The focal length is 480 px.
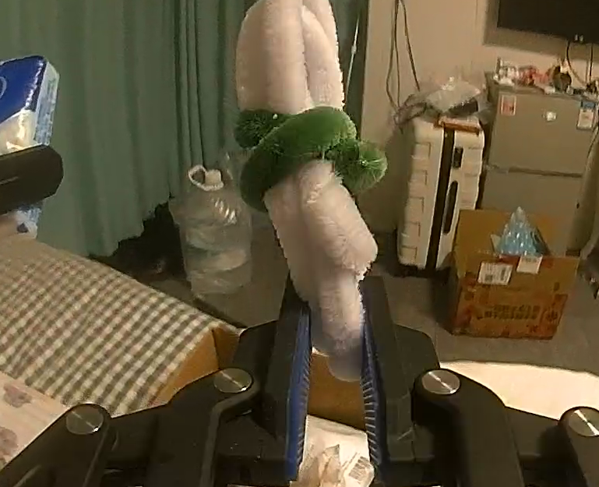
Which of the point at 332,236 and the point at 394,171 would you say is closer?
the point at 332,236

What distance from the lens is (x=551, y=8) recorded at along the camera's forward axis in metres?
1.55

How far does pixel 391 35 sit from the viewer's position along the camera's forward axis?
72.61 inches

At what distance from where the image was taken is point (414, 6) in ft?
5.78

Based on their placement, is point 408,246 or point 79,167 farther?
point 408,246

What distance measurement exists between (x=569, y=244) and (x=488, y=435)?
7.353ft

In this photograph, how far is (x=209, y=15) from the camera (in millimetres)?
1987

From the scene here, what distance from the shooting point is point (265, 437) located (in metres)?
0.08

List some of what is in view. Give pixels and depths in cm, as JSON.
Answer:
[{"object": "white plush twist", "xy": [308, 139], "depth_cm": 9.8}]

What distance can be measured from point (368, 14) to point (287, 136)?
78.29 inches

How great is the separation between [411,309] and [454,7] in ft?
4.00

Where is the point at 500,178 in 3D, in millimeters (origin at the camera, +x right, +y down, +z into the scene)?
(726, -222, 1619)

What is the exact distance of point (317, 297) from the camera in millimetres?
106

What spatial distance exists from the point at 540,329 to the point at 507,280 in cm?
25.5

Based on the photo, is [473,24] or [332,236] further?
[473,24]

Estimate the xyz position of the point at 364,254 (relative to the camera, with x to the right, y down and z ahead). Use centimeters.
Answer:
(1.4, 0.2, 10.4)

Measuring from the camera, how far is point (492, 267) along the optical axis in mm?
1420

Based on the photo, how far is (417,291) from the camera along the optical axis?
1.80m
